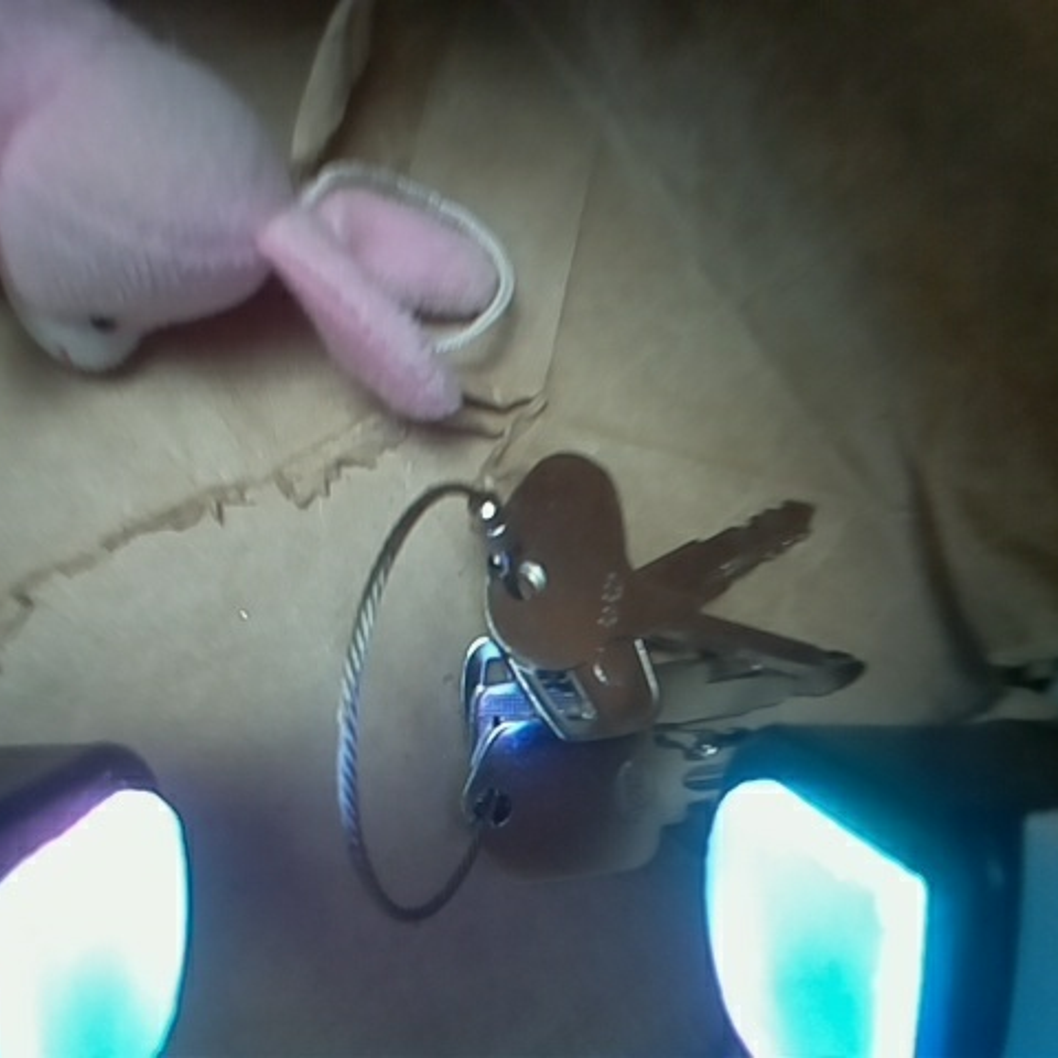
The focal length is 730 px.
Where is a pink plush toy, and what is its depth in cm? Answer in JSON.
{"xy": [87, 186], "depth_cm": 7.3}
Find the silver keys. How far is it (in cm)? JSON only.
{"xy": [602, 664], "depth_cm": 10.1}
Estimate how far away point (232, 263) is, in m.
0.081
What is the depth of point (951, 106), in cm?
8.5
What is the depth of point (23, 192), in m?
0.073
